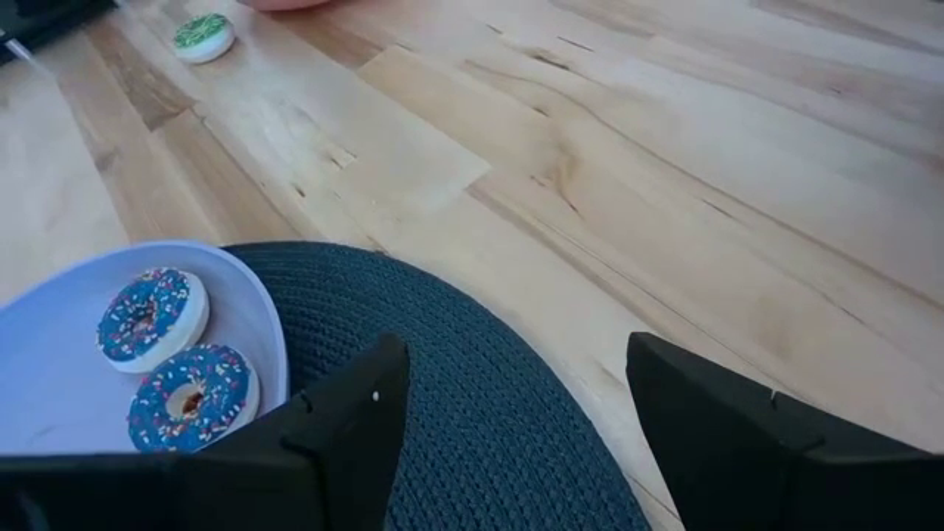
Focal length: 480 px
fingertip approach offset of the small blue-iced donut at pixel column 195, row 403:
5.6 cm
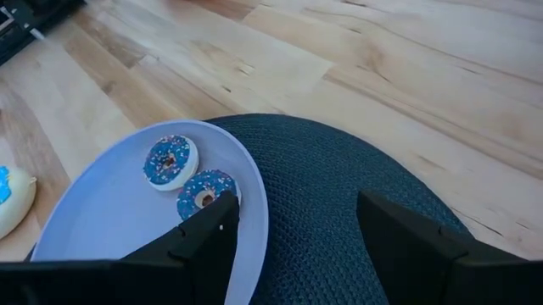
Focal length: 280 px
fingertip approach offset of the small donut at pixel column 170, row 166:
11.0 cm
